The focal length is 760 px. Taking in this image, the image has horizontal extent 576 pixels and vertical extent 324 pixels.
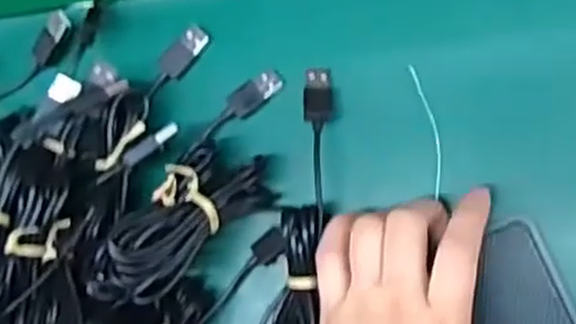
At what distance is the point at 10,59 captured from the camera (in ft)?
1.553

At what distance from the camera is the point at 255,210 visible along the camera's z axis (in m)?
0.424

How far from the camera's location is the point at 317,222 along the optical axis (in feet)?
1.283

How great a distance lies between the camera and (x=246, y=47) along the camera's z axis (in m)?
0.433

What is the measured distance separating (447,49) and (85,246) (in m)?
0.223

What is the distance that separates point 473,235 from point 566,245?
0.142 metres

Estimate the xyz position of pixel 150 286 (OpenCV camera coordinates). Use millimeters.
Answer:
(-65, 60, 388)

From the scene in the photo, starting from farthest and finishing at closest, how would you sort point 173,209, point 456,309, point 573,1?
point 573,1, point 173,209, point 456,309

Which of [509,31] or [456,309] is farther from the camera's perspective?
[509,31]

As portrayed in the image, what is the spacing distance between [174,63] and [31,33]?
9.1 cm

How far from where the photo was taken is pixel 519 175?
456 millimetres

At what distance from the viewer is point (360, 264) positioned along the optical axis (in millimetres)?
352

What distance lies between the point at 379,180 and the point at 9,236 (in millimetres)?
189

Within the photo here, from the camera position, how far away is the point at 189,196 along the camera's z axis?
400 mm

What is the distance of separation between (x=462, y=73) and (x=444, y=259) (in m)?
0.149

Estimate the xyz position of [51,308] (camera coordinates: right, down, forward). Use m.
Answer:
(-0.111, 0.070, 0.395)

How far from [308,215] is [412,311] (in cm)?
8.1

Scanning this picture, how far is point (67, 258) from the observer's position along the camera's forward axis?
1.298ft

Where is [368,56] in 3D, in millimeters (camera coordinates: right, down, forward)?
(46, -59, 428)

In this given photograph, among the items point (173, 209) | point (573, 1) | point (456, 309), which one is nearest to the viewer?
point (456, 309)

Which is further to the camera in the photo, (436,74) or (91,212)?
(436,74)

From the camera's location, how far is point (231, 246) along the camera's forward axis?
425mm
